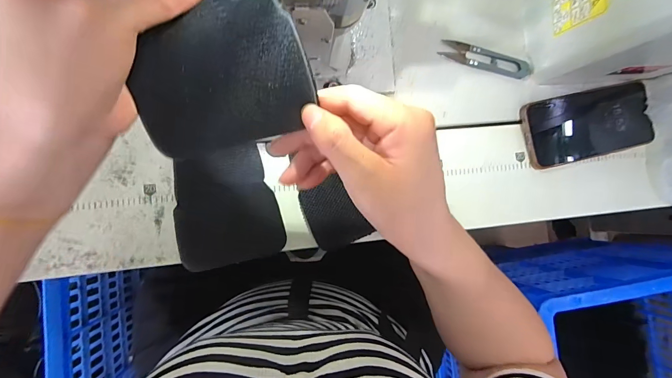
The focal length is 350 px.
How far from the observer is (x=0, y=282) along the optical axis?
0.234m

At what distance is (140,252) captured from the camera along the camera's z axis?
340mm

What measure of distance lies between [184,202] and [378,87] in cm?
23.0

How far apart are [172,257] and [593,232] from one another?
1.220 meters

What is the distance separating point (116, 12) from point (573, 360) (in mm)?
1159

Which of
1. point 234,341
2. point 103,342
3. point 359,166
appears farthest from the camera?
point 103,342

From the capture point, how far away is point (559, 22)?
1.127ft

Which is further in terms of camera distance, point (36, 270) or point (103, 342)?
point (103, 342)

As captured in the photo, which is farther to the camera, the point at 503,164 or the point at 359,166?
the point at 503,164

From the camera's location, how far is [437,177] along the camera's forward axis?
0.208m

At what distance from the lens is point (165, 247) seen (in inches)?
13.52

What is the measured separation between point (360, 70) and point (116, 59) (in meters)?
0.245

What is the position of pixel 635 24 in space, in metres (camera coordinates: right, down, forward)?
(0.240, -0.132, 0.278)

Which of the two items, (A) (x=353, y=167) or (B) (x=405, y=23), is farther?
(B) (x=405, y=23)

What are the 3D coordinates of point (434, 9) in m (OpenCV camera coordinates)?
(0.106, -0.194, 0.378)

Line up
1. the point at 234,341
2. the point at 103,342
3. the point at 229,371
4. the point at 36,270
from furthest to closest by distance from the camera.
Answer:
the point at 103,342 → the point at 36,270 → the point at 234,341 → the point at 229,371

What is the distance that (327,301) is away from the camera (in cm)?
42.6

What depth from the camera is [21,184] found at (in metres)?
0.177

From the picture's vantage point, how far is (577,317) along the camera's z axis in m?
0.903

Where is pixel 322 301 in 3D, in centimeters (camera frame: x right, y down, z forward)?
(-1.6, 13.6, 42.4)

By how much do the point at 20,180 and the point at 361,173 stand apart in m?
0.171

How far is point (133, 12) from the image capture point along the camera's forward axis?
0.162 metres
